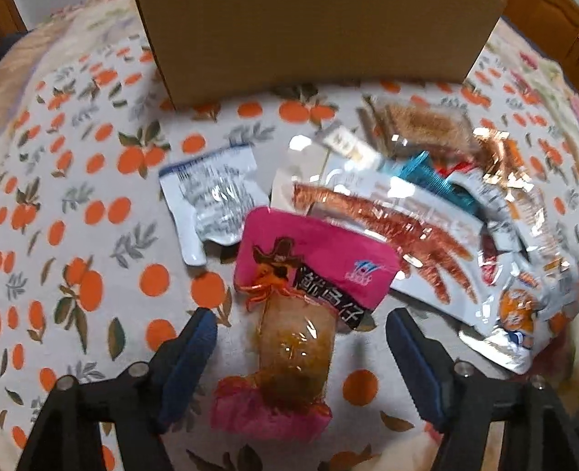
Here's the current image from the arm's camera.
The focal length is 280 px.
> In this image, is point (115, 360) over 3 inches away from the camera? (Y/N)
Y.
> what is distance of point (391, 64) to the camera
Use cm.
21.2 centimeters.
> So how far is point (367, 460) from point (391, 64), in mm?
307 millimeters.
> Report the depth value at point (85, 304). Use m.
0.150 meters.
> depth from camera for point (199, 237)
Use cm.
15.2 centimeters.
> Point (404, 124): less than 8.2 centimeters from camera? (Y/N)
N.
